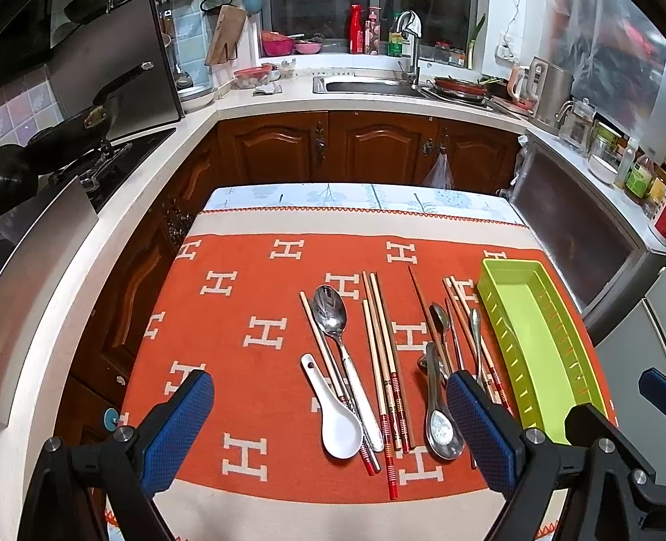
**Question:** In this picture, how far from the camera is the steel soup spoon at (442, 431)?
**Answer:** Roughly 25.7 cm.

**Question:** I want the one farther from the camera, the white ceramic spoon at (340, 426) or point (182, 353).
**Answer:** Point (182, 353).

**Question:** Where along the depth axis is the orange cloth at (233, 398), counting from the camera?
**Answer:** Roughly 28.3 cm.

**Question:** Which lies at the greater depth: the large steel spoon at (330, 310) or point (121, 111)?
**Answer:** Point (121, 111).

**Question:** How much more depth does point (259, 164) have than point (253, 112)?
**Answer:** Roughly 12.8 cm.

